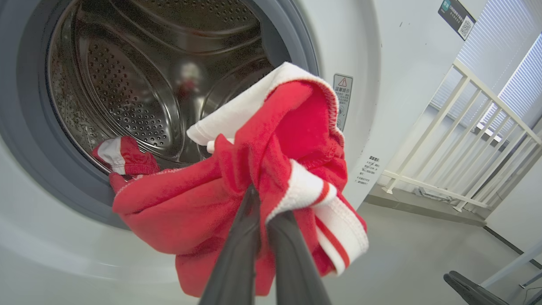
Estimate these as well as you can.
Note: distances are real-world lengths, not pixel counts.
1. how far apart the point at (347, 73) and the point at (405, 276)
About 100.2 centimetres, straight-line.
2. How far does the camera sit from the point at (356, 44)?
Depth: 23.0 centimetres.
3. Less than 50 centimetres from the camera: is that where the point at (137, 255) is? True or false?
true
